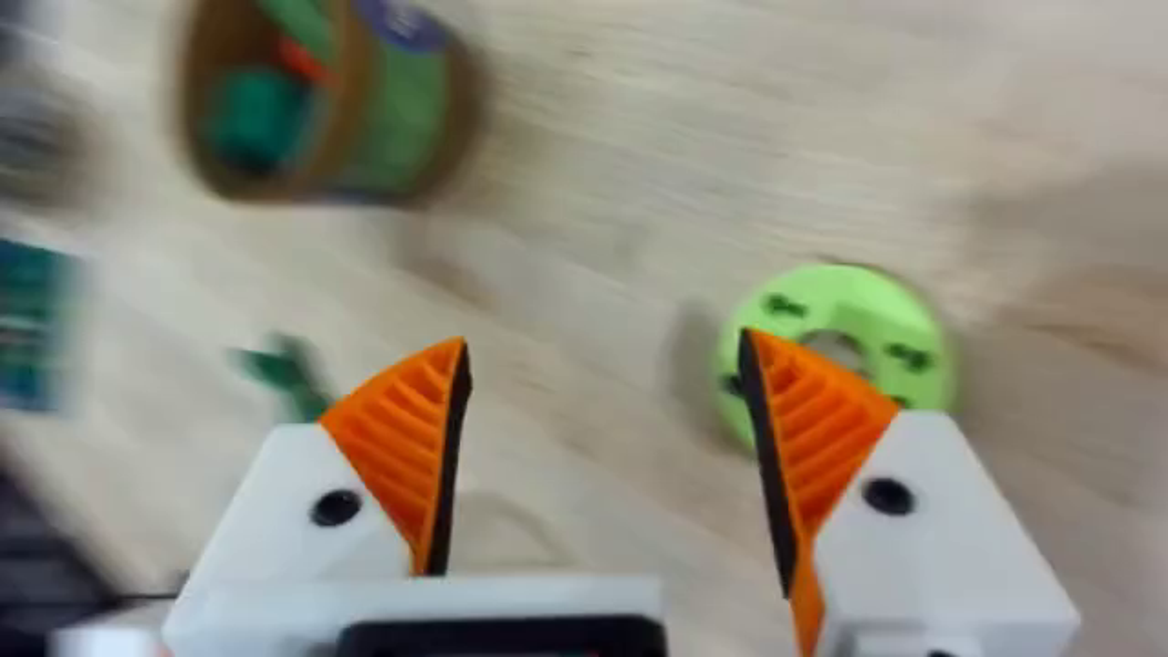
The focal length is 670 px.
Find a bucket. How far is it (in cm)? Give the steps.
Location: (384, 143)
Edge pixels: (179, 102), (477, 102)
Size in the image = 477 − 179 = 298 px
Physical size ≈ 15.7 cm
Distance from the camera = focal length × physical size ÷ size in the image = 670 × 15.7 ÷ 298 = 35.3 cm
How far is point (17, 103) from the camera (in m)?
0.593
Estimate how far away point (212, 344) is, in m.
0.518
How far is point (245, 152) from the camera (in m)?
0.357
